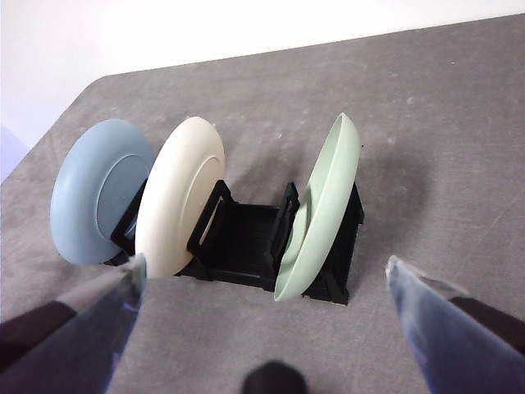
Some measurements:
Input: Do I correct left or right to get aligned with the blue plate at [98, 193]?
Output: Left.
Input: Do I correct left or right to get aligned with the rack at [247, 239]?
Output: Left.
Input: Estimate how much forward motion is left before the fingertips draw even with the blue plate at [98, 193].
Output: 0.283 m.
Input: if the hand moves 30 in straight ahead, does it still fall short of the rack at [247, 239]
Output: No.
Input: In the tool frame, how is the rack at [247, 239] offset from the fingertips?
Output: Left 0.028 m, down 0.163 m, forward 0.328 m.
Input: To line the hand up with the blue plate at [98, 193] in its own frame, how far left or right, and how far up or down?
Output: Left 0.194 m, down 0.079 m.
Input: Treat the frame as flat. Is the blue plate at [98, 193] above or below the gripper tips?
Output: Above.
